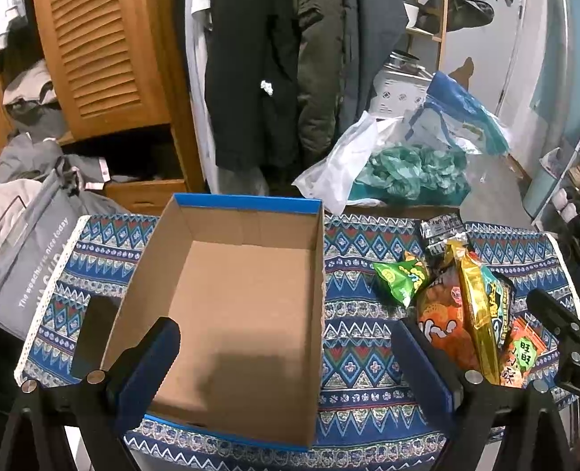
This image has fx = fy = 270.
1. Do you have the patterned cloth in sight?
yes
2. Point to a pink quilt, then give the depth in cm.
not visible
